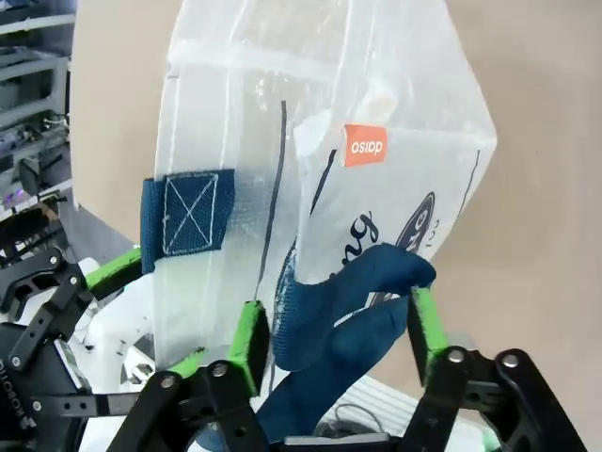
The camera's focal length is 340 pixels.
<question>what depth is the point at (31, 347) at
A. 14.9 centimeters
B. 27.6 centimeters</question>
<answer>A</answer>
<question>Could you estimate how much farther the point at (85, 48) is from the camera than the point at (475, 292)?
A. 8.1 centimeters
B. 11.8 centimeters
C. 3.9 centimeters
D. 5.6 centimeters</question>
<answer>A</answer>
<question>Is the point at (482, 321) at a shallower depth than the point at (425, 431)?
A. No
B. Yes</question>
<answer>A</answer>
<question>Estimate the distance from the camera to the point at (152, 407).
A. 4.4 centimeters
B. 8.9 centimeters</question>
<answer>B</answer>
<question>Give me the range from the camera to the point at (145, 428).
A. 21.2 centimeters
B. 8.0 centimeters
C. 34.3 centimeters
D. 13.0 centimeters</question>
<answer>B</answer>
<question>What's the distance between the point at (145, 428) and the point at (475, 292)?
A. 76.7 centimeters
B. 38.5 centimeters
C. 54.3 centimeters</question>
<answer>B</answer>
